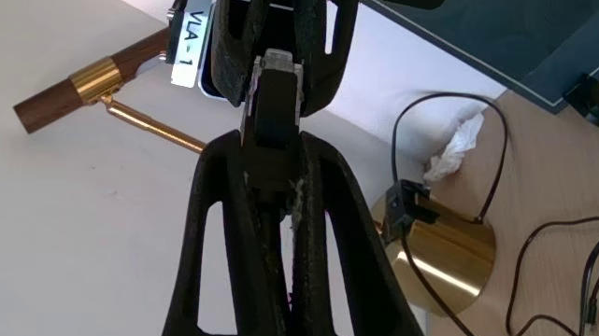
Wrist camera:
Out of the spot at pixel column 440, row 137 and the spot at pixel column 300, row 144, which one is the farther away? The spot at pixel column 440, row 137.
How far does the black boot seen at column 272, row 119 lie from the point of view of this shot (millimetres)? 122 millimetres.
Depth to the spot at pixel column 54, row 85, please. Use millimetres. 595 millimetres.
